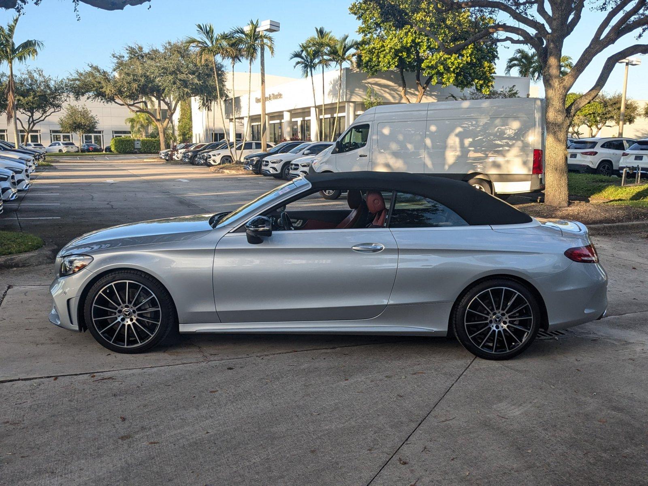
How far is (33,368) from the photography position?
15.3ft

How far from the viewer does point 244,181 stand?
25.9 meters

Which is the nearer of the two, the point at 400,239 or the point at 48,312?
the point at 400,239

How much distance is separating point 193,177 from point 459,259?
25025mm

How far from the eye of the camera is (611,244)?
10281mm

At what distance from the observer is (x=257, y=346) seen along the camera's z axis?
5238 millimetres

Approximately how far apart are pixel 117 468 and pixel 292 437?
99cm

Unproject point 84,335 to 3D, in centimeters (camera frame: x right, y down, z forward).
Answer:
(-215, 83, 550)

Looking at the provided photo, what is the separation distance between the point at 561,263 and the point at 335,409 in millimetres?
2218

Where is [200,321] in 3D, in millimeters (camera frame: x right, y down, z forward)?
(-989, 629, 4902)

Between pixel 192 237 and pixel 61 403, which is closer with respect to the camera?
pixel 61 403

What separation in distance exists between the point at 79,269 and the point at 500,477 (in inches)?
137

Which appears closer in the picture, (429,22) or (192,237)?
(192,237)

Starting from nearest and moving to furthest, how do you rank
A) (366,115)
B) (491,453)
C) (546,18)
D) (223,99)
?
(491,453) < (546,18) < (366,115) < (223,99)

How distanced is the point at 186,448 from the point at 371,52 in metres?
31.8

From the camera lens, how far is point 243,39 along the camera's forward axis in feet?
119

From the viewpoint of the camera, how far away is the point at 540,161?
14.8 m

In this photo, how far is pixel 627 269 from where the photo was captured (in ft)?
27.7

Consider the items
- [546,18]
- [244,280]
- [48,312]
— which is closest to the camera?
[244,280]

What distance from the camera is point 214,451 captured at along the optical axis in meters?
3.47

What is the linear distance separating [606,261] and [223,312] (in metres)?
6.40

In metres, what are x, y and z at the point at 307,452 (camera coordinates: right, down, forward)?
(-0.09, 1.19, 3.46)

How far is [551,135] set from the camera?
13688 mm
